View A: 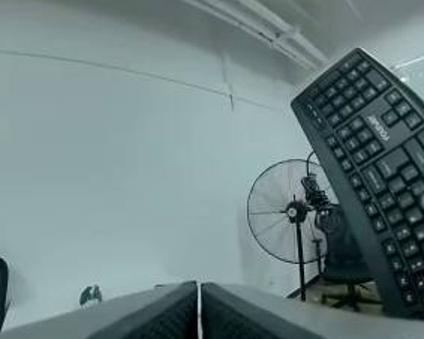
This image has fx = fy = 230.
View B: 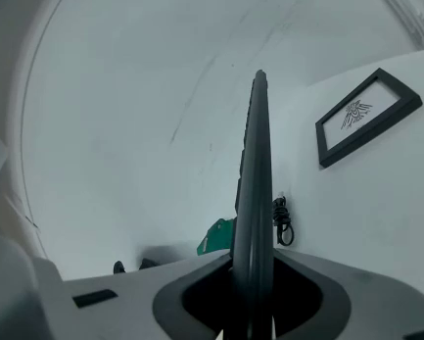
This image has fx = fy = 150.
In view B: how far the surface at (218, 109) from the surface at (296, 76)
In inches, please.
Close to 11.3 in.
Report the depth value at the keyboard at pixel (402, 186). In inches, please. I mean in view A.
Around 8.8 in.
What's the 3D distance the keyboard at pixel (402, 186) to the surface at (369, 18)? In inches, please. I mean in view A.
roughly 113.8 in
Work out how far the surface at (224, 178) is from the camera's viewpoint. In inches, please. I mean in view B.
It's roughly 21.2 in from the lens.
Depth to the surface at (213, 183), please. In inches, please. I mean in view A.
It's 65.8 in away.
